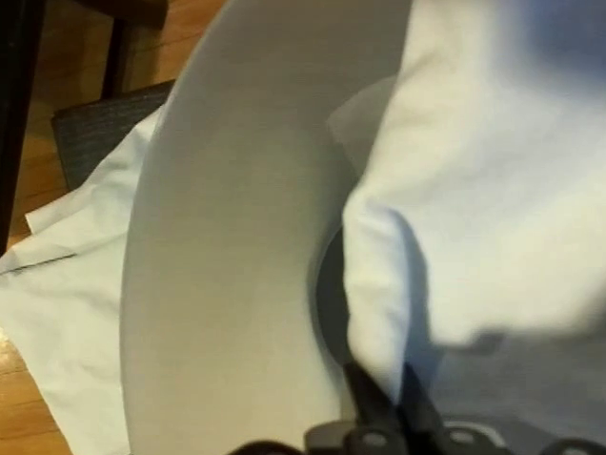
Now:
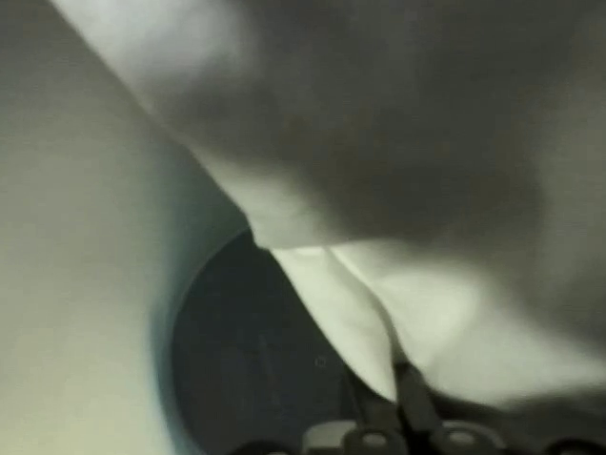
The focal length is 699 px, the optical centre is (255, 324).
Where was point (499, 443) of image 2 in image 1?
on the gripper
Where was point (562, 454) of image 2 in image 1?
on the gripper
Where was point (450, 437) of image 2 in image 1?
on the gripper
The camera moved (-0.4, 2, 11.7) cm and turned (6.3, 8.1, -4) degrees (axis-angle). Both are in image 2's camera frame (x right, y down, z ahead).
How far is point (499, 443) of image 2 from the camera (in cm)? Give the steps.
Match in image 1: it moves with the camera, so can't triangulate
Estimated depth ≈ 13.0 cm
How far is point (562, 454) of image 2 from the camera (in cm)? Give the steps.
Match in image 1: it moves with the camera, so can't triangulate
Estimated depth ≈ 12.1 cm
